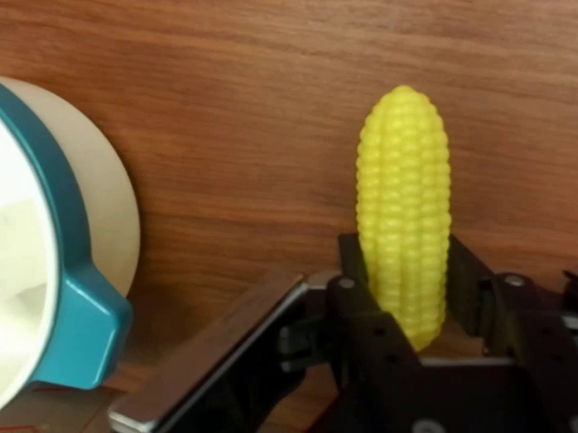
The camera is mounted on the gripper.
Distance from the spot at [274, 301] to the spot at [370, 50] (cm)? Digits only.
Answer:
11.0
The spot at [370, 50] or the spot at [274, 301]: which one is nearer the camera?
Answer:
spot at [274, 301]
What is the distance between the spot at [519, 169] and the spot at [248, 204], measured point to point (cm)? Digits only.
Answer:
11.1
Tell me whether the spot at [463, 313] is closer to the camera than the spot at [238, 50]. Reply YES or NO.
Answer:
YES
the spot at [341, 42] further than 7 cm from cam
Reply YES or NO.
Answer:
YES
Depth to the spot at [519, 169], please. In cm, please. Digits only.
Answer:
16.7
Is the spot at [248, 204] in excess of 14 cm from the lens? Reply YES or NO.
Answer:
YES
